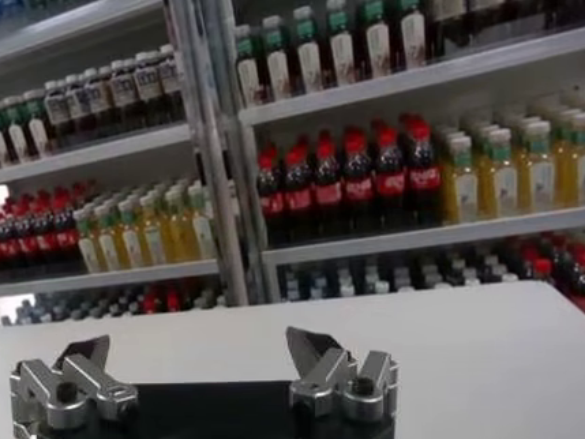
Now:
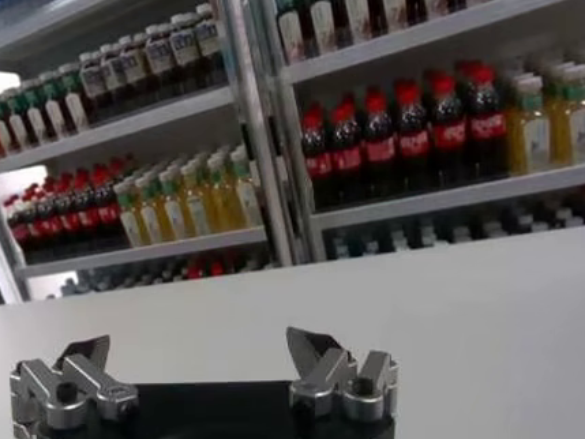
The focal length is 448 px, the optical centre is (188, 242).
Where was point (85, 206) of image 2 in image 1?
[43, 230]
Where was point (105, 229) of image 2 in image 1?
[63, 254]
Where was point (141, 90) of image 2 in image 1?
[103, 121]
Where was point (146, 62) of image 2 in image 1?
[110, 94]
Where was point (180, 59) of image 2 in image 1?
[143, 94]
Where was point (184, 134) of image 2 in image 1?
[146, 164]
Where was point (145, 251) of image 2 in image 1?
[102, 277]
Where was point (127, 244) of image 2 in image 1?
[84, 270]
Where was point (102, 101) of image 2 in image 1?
[65, 129]
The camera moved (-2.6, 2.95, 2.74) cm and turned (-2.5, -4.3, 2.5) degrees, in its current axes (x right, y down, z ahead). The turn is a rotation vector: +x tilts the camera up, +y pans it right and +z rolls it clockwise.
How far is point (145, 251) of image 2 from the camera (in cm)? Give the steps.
Same point in image 1: (102, 277)
Lens distortion: small
With the camera's turn undone = (102, 277) rotated by (2.5, 4.3, -2.5) degrees = (138, 260)
Disparity in y = 260 - 251 = 9 px, too small to triangulate
Estimated depth ≈ 123.9 cm
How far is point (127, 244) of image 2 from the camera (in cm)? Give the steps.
Same point in image 1: (84, 270)
Lens distortion: small
With the camera's turn undone = (84, 270) rotated by (2.5, 4.3, -2.5) degrees = (120, 254)
Disparity in y = 254 - 244 = 10 px
Pixels from centre = 254 - 242 = 12 px
Depth = (focal length * move down - pixels from centre * move ahead) / disparity = (448 * 2.95 - 12 * 2.74) / 10 = (1321.6 - 32.88) / 10 = 1288.72 / 10 = 128.9 cm
